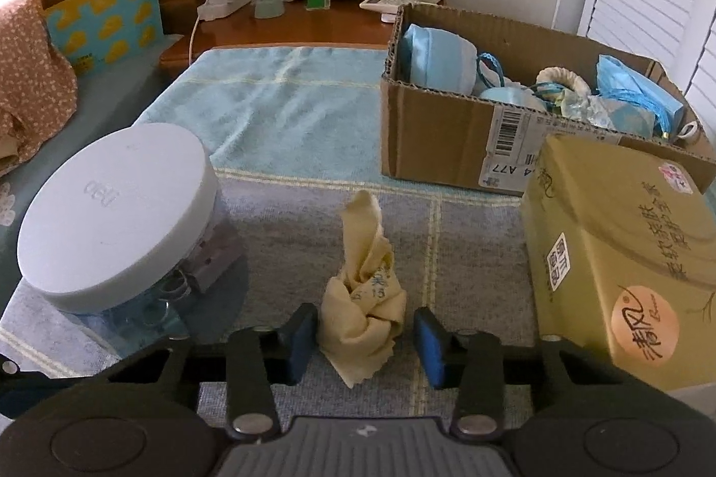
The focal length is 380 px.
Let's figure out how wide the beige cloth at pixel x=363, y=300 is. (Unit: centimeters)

About 3.3 cm

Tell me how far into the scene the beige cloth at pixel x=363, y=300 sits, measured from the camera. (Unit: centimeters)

About 15.0 cm

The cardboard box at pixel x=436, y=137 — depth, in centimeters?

About 19.8 cm

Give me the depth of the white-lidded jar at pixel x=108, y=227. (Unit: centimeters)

About 11.6 cm

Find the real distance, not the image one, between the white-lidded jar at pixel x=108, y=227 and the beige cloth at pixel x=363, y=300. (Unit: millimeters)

About 103 mm

